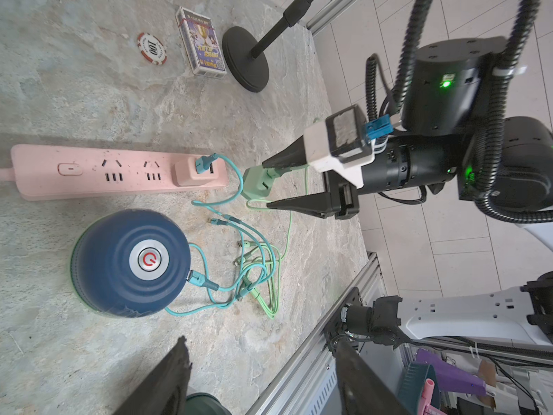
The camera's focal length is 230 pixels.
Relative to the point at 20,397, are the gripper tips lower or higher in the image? Higher.
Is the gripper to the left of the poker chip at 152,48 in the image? No.
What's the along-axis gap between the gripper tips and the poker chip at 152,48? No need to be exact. About 332 mm.
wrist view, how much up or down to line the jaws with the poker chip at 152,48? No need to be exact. Up 141 mm.
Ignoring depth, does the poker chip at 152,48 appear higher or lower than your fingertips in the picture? Higher.
